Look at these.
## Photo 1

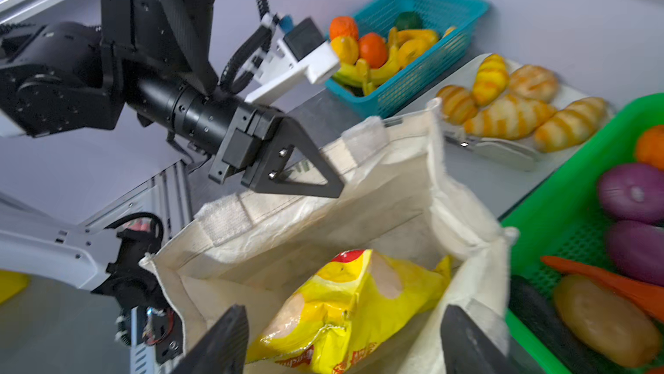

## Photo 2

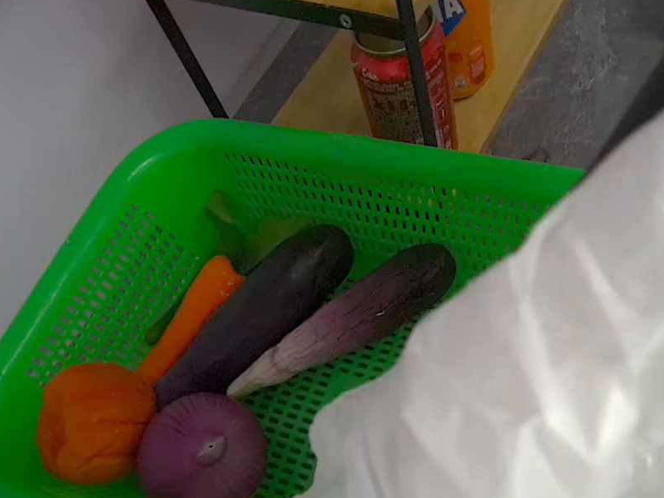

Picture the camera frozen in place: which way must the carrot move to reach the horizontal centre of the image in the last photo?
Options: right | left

right

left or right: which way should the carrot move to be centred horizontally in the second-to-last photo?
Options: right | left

left

